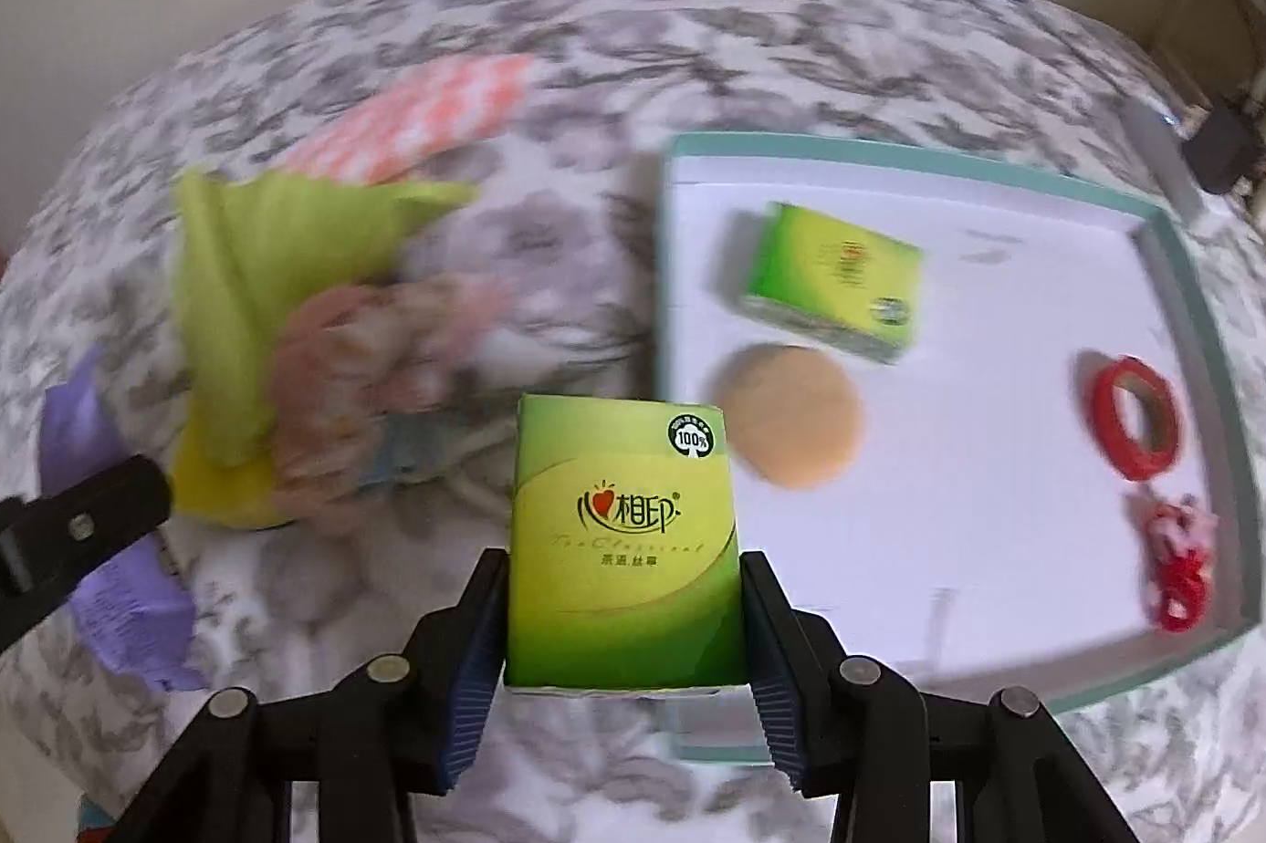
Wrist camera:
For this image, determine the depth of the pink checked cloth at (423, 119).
16.5 cm
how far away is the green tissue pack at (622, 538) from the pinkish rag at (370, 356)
9.6 cm
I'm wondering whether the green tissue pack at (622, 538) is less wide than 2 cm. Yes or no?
no
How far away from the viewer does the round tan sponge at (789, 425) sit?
17.9 cm
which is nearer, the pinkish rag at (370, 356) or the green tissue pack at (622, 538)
the green tissue pack
